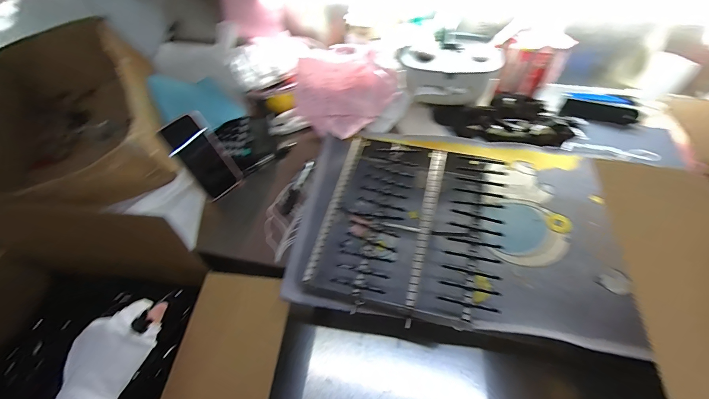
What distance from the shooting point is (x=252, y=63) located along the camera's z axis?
711 mm

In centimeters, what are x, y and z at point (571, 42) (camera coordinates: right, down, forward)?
(44.7, -32.3, 66.4)

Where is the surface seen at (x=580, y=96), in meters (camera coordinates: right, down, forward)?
(0.511, -0.231, 0.726)

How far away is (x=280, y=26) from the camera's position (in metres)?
0.791

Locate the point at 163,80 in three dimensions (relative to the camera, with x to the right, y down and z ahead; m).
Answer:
(-0.452, -0.280, 0.760)

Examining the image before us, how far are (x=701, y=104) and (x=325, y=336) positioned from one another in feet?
2.899

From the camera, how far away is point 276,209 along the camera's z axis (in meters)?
0.616

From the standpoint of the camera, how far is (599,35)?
71.7 centimetres

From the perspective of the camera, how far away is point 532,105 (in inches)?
28.12

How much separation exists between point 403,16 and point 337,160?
0.379 m

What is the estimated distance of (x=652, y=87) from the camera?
71.1 cm

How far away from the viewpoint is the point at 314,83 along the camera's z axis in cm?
68.1

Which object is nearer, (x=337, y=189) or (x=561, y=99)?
(x=337, y=189)

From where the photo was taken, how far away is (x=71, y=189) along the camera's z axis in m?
0.511

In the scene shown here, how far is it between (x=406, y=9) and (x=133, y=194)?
2.272 ft

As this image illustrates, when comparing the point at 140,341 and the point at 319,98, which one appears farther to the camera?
the point at 319,98

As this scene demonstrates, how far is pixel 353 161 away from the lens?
59.8cm

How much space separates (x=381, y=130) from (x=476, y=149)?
8.09 inches

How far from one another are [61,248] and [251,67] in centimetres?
52.6

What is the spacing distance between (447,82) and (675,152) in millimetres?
482

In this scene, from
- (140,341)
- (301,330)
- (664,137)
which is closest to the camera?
(140,341)

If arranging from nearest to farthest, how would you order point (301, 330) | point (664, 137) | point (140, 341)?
1. point (140, 341)
2. point (301, 330)
3. point (664, 137)

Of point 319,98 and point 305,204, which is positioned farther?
point 319,98
